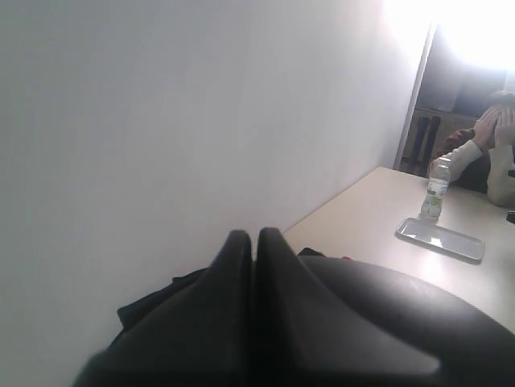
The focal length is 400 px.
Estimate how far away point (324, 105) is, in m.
0.767
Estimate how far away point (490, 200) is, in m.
1.133
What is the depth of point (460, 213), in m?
1.039
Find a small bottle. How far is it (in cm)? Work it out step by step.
Location: (440, 173)
Endpoints: (428, 218), (445, 158)
Size in pixels = √((445 - 428)² + (218 - 158)²) = 62 px
Physical size ≈ 15.1 cm
Depth = focal length × physical size / size in pixels = 400 × 15.1 / 62 = 97.4 cm
